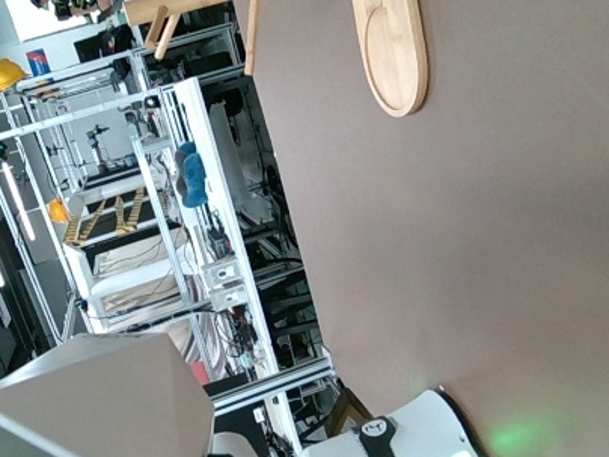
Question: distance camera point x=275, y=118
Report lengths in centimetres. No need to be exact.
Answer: 138 centimetres

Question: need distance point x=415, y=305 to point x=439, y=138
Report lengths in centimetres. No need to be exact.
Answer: 31 centimetres

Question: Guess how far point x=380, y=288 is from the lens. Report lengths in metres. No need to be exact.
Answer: 1.05 metres

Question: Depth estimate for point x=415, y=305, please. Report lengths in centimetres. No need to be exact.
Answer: 92 centimetres

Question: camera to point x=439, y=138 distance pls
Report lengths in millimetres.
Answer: 707 millimetres

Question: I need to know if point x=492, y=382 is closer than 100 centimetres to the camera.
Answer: Yes

